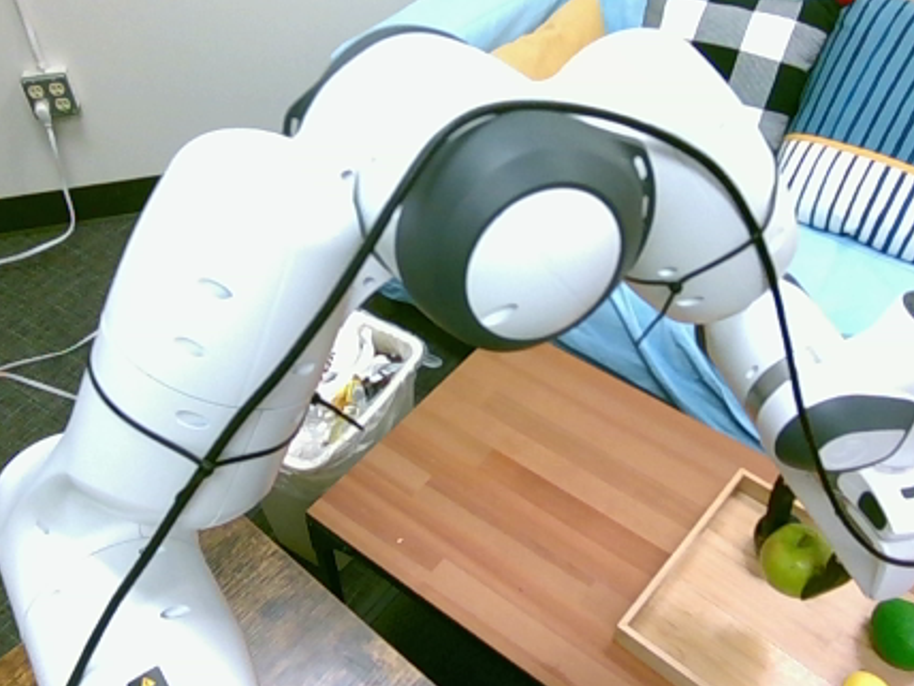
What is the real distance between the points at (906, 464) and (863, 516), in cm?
5.7
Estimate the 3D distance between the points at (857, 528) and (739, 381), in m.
0.19
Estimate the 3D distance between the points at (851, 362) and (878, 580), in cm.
21.8
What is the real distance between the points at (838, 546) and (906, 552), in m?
0.08
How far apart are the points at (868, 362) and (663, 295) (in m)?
0.23
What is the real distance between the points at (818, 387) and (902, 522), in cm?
15.8
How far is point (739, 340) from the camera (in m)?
0.69
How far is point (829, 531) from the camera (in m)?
0.78
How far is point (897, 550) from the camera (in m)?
0.70
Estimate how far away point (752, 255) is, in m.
0.47
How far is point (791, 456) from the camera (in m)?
0.65
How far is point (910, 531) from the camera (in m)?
0.69
